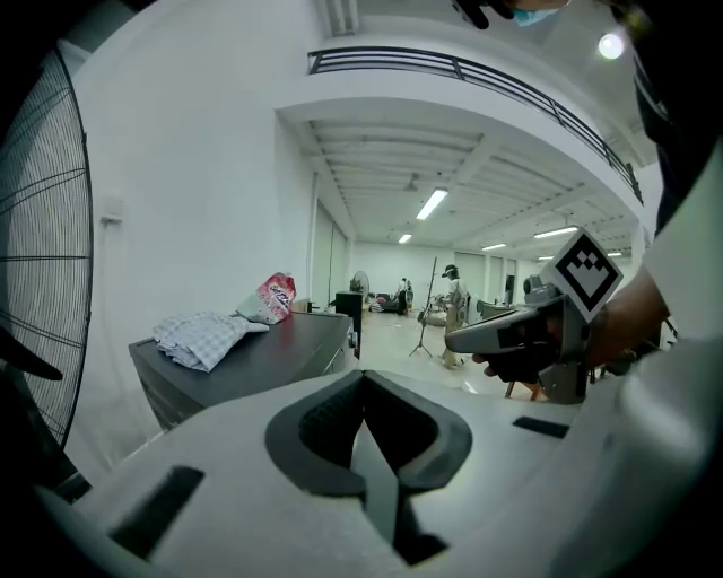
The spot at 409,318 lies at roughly 15.7 feet from the camera.
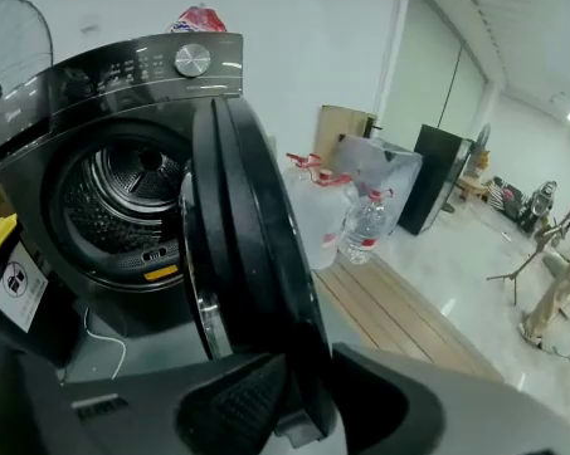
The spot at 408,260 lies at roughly 4.7 feet from the camera.
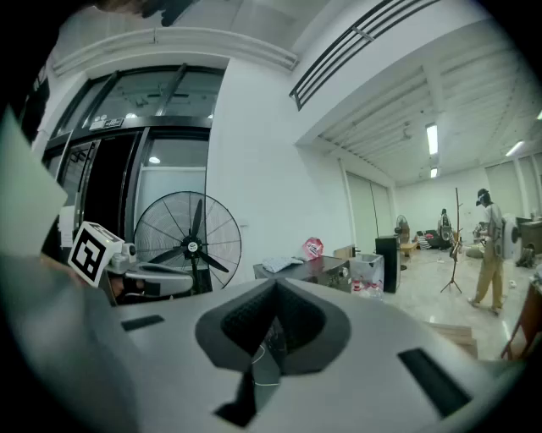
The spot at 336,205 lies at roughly 6.8 feet from the camera.
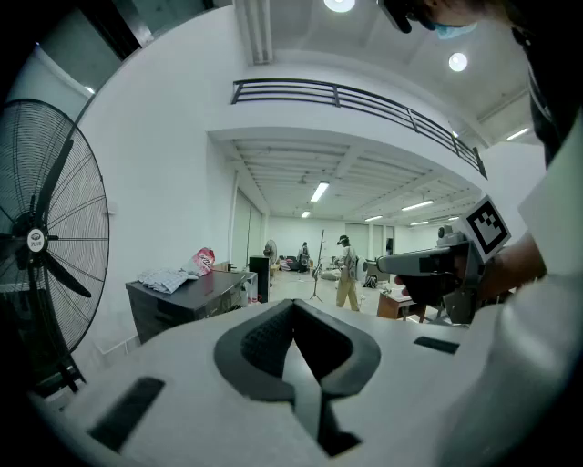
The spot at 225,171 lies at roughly 6.7 feet from the camera.
